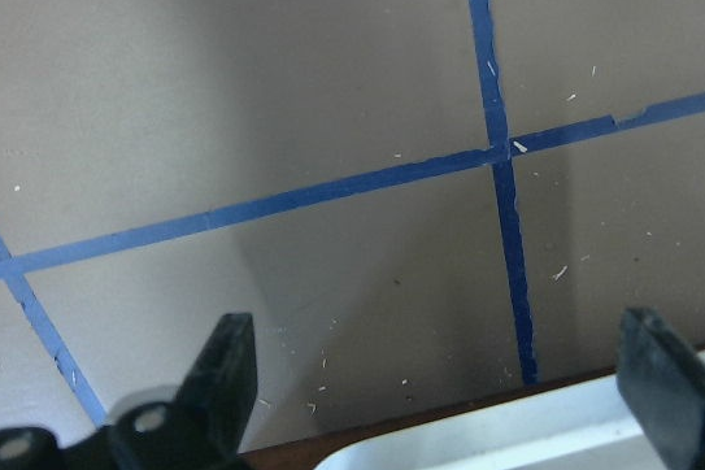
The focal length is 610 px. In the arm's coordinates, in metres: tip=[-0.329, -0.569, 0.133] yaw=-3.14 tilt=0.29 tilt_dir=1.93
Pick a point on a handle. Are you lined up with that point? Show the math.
Handle: pixel (552, 445)
Spot straight below the gripper: (393, 125)
Offset right in the picture ≈ 0.055 m
Offset up in the picture ≈ -0.106 m
Picture right, in the arm's axes = (cos(yaw), sin(yaw)) = (cos(-3.14), sin(-3.14)) = (-1.000, -0.002)
Picture up, in the arm's axes = (-sin(yaw), cos(yaw)) = (0.002, -1.000)
Move = offset right * picture right + offset up * picture up = 0.055 * (-1.000, -0.002) + (-0.106) * (0.002, -1.000) = (-0.055, 0.106) m
Goal = tip + move = (-0.329, -0.569) + (-0.055, 0.106) = (-0.384, -0.463) m
Length of the move = sqrt((-0.055)^2 + 0.106^2) = 0.119 m
Lined up (within 0.02 m)? 0.119 >= 0.02, so no
